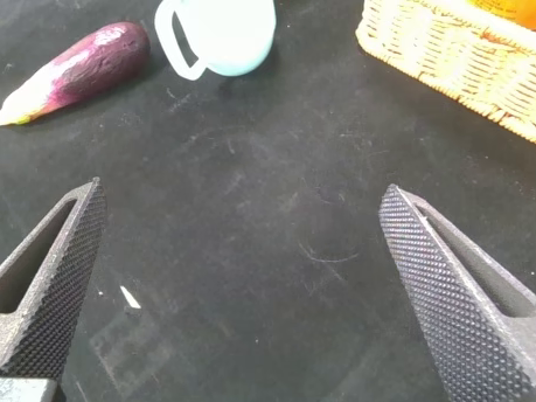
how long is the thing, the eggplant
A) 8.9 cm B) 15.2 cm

B

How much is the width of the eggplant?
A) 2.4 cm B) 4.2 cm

B

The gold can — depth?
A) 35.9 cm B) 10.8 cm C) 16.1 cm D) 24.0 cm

D

